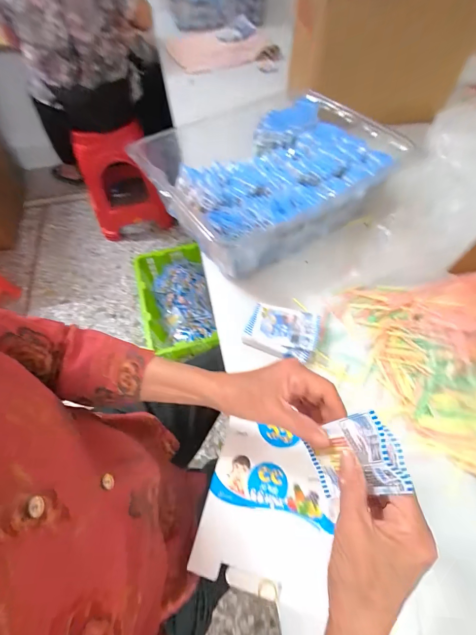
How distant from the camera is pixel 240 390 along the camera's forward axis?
0.293 metres

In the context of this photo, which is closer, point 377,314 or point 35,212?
point 377,314

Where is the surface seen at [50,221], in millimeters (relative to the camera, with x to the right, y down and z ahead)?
(-958, -492, 1514)

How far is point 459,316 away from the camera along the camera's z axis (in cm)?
44.3

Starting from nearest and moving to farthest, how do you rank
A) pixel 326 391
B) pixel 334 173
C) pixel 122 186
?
pixel 326 391
pixel 334 173
pixel 122 186

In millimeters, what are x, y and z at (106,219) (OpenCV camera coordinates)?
(-619, -461, 1399)

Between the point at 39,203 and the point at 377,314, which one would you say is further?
the point at 39,203

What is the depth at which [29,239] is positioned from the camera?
153.8cm

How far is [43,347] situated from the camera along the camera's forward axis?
308mm

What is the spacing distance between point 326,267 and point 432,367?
24.0cm

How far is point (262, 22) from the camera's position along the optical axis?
3.151 ft

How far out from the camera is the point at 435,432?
39.6 centimetres

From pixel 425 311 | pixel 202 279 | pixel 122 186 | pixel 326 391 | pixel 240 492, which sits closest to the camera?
pixel 326 391

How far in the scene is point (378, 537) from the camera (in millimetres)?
213

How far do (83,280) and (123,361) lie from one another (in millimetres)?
1190

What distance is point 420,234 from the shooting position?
1.681 feet

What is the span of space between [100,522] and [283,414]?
18.8cm

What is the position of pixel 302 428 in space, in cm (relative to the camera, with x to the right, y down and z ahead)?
(6.2, 10.5, 28.2)

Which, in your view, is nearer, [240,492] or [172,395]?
[172,395]

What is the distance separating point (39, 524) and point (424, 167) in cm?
81.4

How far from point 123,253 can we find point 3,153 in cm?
85.1

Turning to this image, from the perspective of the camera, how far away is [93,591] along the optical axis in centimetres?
21.3

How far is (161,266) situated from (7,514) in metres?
1.120
